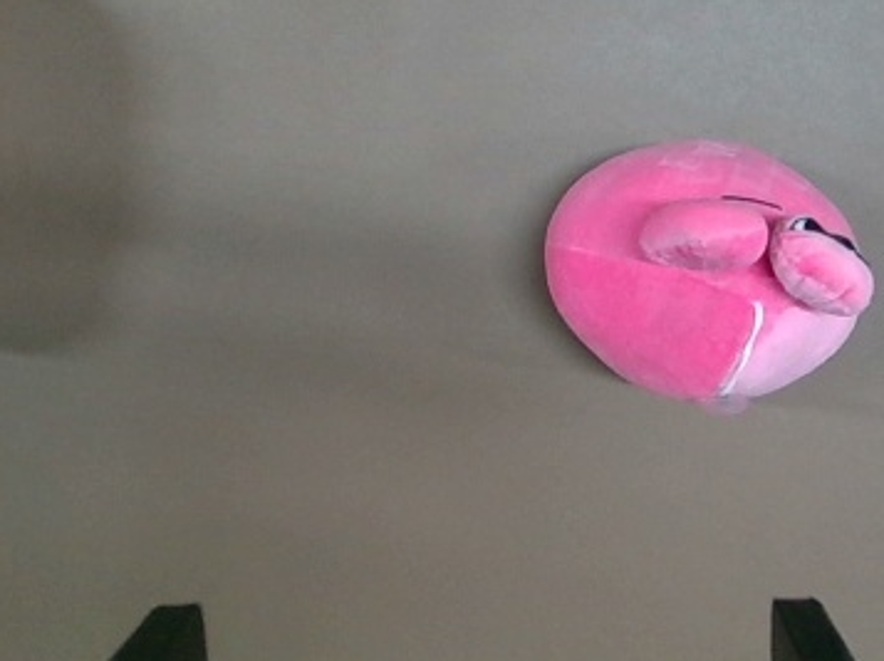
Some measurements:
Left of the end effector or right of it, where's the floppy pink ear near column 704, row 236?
Right

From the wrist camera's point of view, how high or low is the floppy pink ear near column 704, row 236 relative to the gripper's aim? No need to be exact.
Up: 0.04 m

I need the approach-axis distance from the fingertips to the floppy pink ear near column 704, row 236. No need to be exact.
0.29 m

